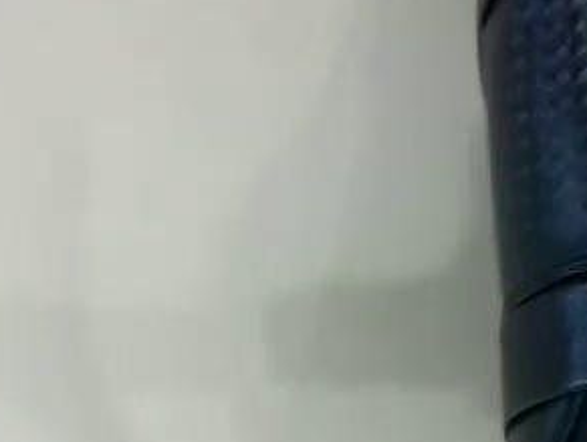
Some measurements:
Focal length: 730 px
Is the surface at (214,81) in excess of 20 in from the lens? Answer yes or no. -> No.
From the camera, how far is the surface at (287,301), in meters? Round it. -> The camera is 0.22 m from the surface at (287,301).
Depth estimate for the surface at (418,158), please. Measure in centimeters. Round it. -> Maybe 21 cm.
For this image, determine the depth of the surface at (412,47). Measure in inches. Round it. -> It's about 8 in away.
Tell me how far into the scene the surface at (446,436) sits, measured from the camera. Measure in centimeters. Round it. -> Depth: 22 cm.
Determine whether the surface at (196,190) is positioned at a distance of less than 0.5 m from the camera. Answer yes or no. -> Yes.
